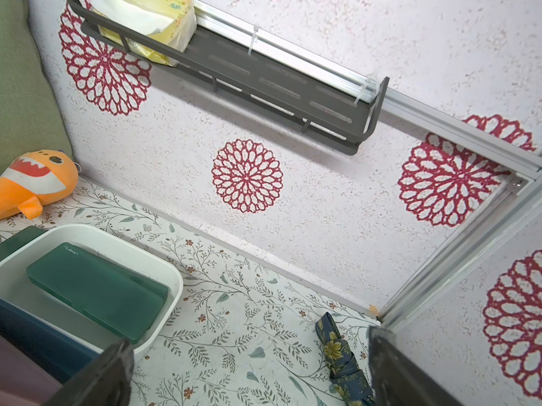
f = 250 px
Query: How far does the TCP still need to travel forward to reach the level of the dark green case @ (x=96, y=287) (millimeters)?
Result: Roughly 233 millimeters
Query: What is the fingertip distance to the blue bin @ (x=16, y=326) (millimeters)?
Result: Roughly 398 millimeters
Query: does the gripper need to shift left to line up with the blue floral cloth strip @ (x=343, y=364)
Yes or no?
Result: No
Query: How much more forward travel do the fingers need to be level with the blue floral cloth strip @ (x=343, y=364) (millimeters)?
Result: Roughly 218 millimeters
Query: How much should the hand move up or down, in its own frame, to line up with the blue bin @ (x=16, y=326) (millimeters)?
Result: Down 182 millimeters
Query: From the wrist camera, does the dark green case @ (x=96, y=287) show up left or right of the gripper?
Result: Left
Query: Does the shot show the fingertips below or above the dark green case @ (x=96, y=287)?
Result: Below
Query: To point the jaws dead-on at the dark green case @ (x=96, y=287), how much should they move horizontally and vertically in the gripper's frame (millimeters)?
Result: Left 246 millimeters, down 182 millimeters
